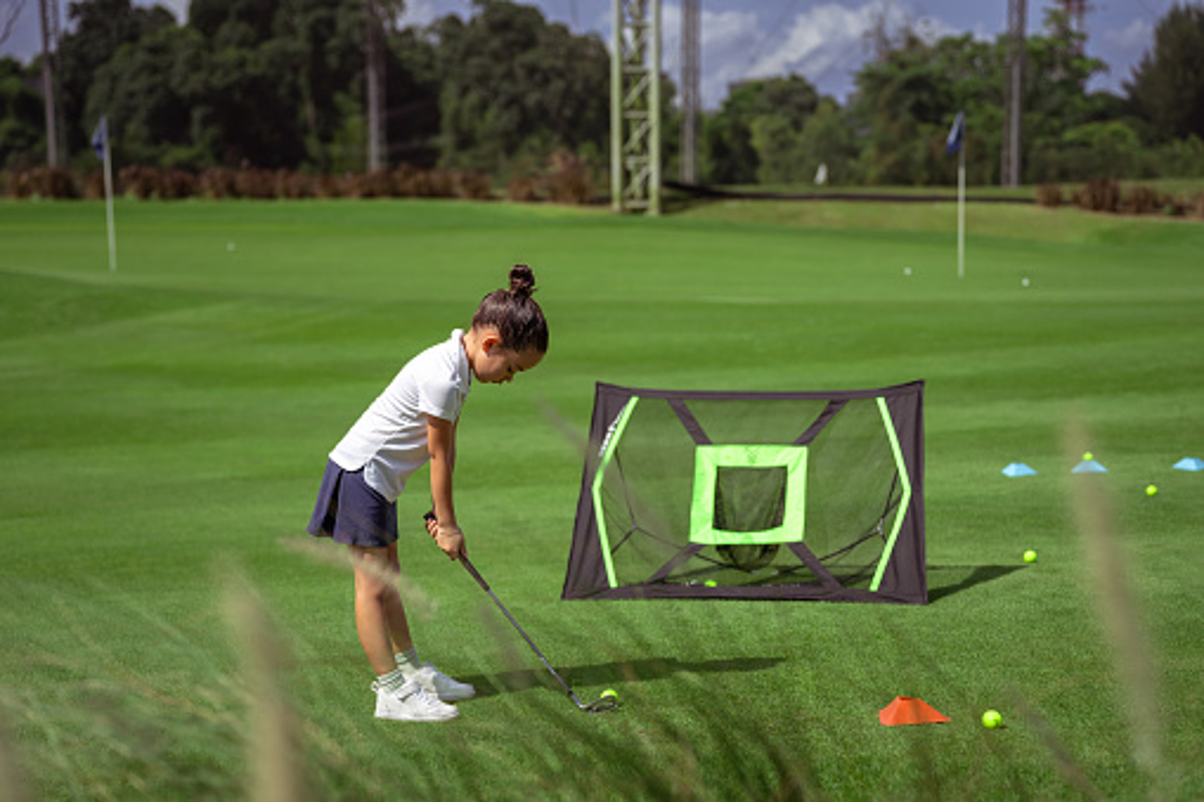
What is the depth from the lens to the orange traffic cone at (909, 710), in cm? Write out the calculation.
Opposite edges: (879, 722), (949, 718)
Physical size across the view ≈ 21.5 cm
Apparent size = √((949 − 879)² + (722 − 718)²) = 70 px
Focal length ≈ 1400 px
Depth = focal length × physical size / apparent size = 1400 × 21.5 / 70 = 430.0 cm
